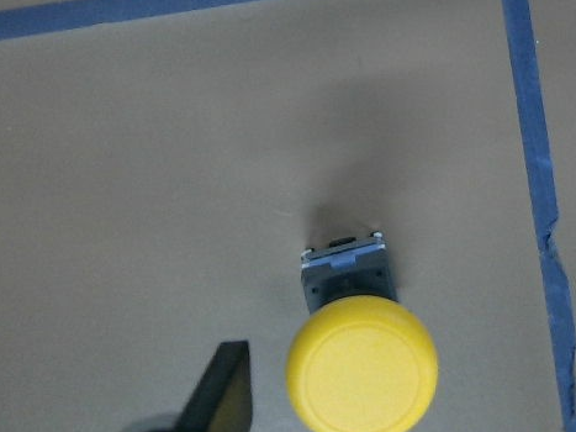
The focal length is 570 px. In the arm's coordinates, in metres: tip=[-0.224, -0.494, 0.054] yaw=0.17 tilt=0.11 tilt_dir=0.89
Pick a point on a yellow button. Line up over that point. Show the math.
Yellow button: at (362, 364)
Going straight down, the gripper lands at: (413, 354)
Offset right in the picture ≈ -0.015 m
Offset up in the picture ≈ 0.006 m
Picture right, in the arm's axes = (cos(yaw), sin(yaw)) = (cos(0.17), sin(0.17)) = (0.986, 0.169)
Picture up, in the arm's axes = (-sin(yaw), cos(yaw)) = (-0.169, 0.986)
Move = offset right × picture right + offset up × picture up = -0.015 × (0.986, 0.169) + 0.006 × (-0.169, 0.986) = (-0.016, 0.003) m
Target = tip + move = (-0.224, -0.494) + (-0.016, 0.003) = (-0.240, -0.491) m
Distance to move = √((-0.016)² + 0.003²) = 0.016 m
Lined up before the move (within 0.02 m)? 0.016 < 0.02, so yes
